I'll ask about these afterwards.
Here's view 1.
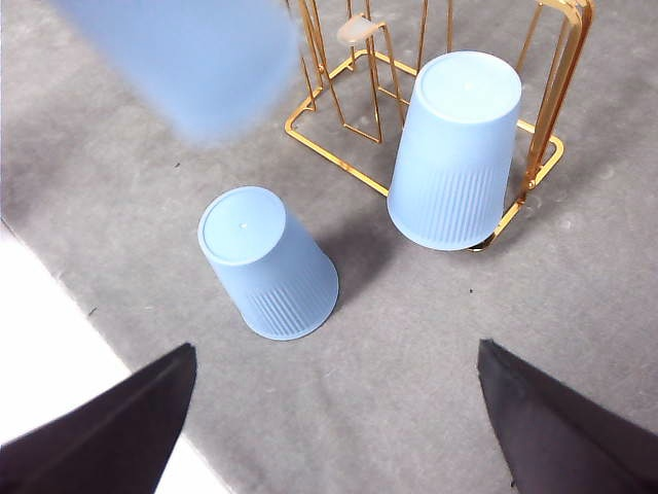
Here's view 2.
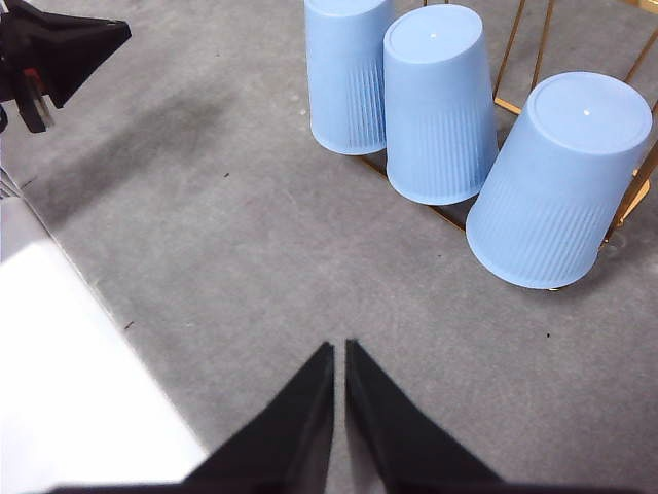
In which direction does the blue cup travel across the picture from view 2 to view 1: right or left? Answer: Left
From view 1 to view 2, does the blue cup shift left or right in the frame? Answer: Right
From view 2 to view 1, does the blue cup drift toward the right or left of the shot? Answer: Left
